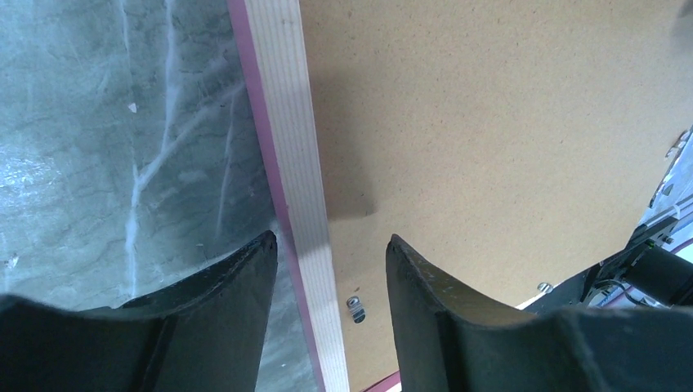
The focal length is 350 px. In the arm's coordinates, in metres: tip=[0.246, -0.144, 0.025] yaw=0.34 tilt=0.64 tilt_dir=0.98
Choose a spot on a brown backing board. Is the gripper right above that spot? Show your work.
Brown backing board: at (503, 114)
Going straight down, the gripper lands at: (326, 234)
Gap right in the picture ~ 0.105 m
Gap up in the picture ~ 0.037 m
Picture right, in the arm's axes = (cos(yaw), sin(yaw)) = (cos(0.34), sin(0.34)) = (0.943, 0.333)
Picture up, in the arm's axes = (-sin(yaw), cos(yaw)) = (-0.333, 0.943)
Move = gap right * picture right + gap up * picture up = 0.105 * (0.943, 0.333) + 0.037 * (-0.333, 0.943) = (0.087, 0.070) m
Target = tip + move = (0.246, -0.144) + (0.087, 0.070) = (0.333, -0.074) m
Distance to move = sqrt(0.087**2 + 0.070**2) = 0.112 m
Lined up (within 0.02 m)? 0.112 >= 0.02, so no
